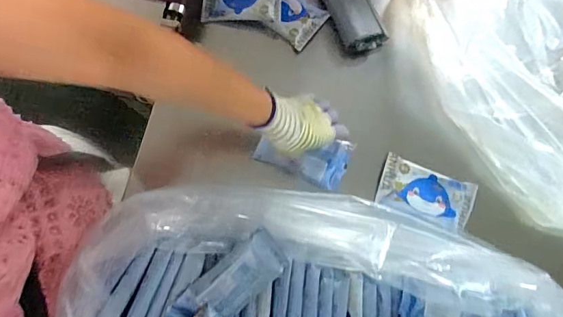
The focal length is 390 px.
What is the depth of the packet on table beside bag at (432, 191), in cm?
60.6
